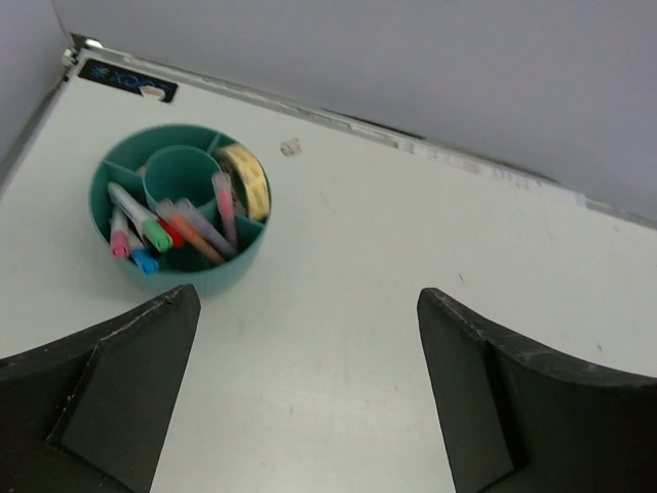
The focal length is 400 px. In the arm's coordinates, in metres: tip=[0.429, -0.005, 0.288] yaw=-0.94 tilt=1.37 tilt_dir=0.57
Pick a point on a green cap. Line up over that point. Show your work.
Green cap: at (158, 236)
Spot straight below the gripper: (235, 392)
Gap right in the image ~ -0.075 m
Gap up in the image ~ 0.085 m
Image right, in the arm's axes = (cos(yaw), sin(yaw)) = (cos(-0.94), sin(-0.94)) = (0.590, -0.808)
Image up, in the arm's axes = (-sin(yaw), cos(yaw)) = (0.808, 0.590)
Move = gap right * image right + gap up * image up = -0.075 * (0.590, -0.808) + 0.085 * (0.808, 0.590) = (0.024, 0.111) m
New position = tip + move = (0.429, -0.005) + (0.024, 0.111) = (0.453, 0.106) m
Distance to move = sqrt(0.024**2 + 0.111**2) = 0.114 m
Lined up before the move (within 0.02 m)? 0.114 >= 0.02, so no
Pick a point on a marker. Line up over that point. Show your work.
Marker: at (136, 211)
Spot straight below the gripper: (235, 392)
Gap right in the image ~ -0.099 m
Gap up in the image ~ 0.116 m
Image right, in the arm's axes = (cos(yaw), sin(yaw)) = (cos(-0.94), sin(-0.94)) = (0.590, -0.808)
Image up, in the arm's axes = (-sin(yaw), cos(yaw)) = (0.808, 0.590)
Move = gap right * image right + gap up * image up = -0.099 * (0.590, -0.808) + 0.116 * (0.808, 0.590) = (0.035, 0.148) m
New position = tip + move = (0.429, -0.005) + (0.035, 0.148) = (0.464, 0.143) m
Distance to move = sqrt(0.035**2 + 0.148**2) = 0.152 m
Lined up before the move (within 0.02 m)? 0.152 >= 0.02, so no
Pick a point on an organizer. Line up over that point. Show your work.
Organizer: at (165, 136)
Spot straight below the gripper: (235, 392)
Gap right in the image ~ -0.093 m
Gap up in the image ~ 0.208 m
Image right, in the arm's axes = (cos(yaw), sin(yaw)) = (cos(-0.94), sin(-0.94)) = (0.590, -0.808)
Image up, in the arm's axes = (-sin(yaw), cos(yaw)) = (0.808, 0.590)
Move = gap right * image right + gap up * image up = -0.093 * (0.590, -0.808) + 0.208 * (0.808, 0.590) = (0.113, 0.198) m
New position = tip + move = (0.429, -0.005) + (0.113, 0.198) = (0.542, 0.193) m
Distance to move = sqrt(0.113**2 + 0.198**2) = 0.228 m
Lined up before the move (within 0.02 m)? 0.228 >= 0.02, so no
